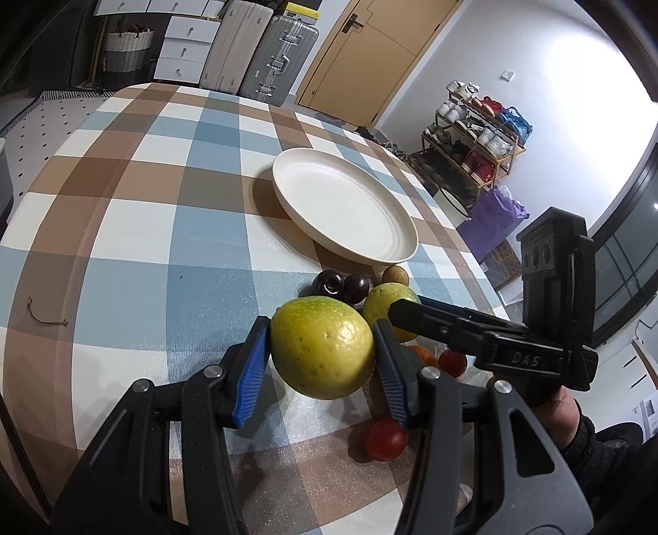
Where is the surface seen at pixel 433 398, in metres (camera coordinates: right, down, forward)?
(0.034, 0.043, 0.064)

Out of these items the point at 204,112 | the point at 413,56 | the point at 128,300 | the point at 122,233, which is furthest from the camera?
the point at 413,56

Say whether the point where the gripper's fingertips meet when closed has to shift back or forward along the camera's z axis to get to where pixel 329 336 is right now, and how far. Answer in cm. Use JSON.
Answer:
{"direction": "back", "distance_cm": 3.4}

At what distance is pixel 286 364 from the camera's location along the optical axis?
9.9 cm

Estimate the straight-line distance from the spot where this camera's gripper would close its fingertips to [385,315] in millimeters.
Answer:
67

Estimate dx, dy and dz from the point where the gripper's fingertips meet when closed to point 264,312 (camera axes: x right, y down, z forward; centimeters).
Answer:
(-4.0, 0.4, 4.3)

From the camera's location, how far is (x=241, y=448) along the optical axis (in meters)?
0.107

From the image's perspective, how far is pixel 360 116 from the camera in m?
2.341

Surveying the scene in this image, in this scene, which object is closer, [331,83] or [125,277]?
[125,277]

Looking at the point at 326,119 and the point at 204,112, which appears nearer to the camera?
the point at 204,112

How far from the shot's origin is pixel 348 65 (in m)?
1.827

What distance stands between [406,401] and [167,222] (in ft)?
0.660

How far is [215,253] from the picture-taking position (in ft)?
0.605

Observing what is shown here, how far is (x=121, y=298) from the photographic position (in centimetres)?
12.3

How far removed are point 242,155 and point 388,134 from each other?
2.503m

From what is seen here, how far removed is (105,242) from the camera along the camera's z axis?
0.136 metres

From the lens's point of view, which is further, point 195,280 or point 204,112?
point 204,112

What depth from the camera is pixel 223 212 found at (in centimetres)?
21.5

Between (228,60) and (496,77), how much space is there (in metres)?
2.005

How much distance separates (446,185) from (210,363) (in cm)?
175.9

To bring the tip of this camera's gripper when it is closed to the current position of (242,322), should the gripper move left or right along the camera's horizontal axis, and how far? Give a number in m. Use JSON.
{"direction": "left", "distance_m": 0.053}

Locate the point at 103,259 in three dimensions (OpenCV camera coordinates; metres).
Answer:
(-0.154, 0.001, 0.129)

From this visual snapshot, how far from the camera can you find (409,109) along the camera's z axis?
210.2 cm

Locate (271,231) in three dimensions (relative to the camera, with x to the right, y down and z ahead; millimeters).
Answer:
(-46, -24, 229)

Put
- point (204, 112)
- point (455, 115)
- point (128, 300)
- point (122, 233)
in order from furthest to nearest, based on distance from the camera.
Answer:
point (455, 115) > point (204, 112) > point (122, 233) > point (128, 300)

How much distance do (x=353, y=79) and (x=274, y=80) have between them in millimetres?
963

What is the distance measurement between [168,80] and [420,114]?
7.039ft
